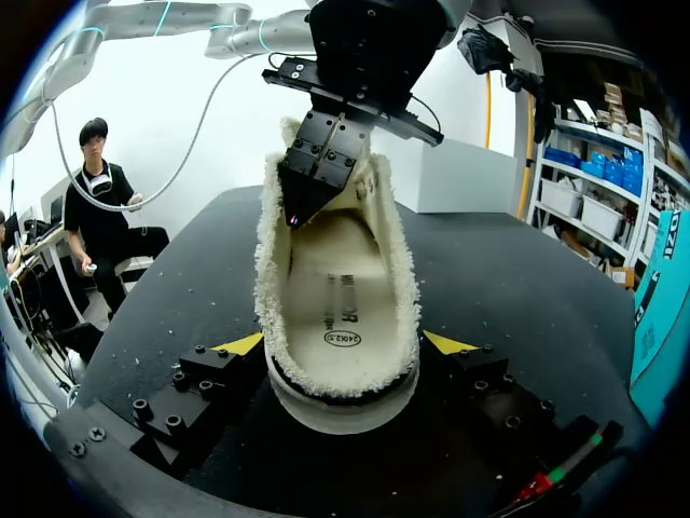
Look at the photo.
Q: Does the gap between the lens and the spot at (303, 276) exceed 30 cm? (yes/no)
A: No.
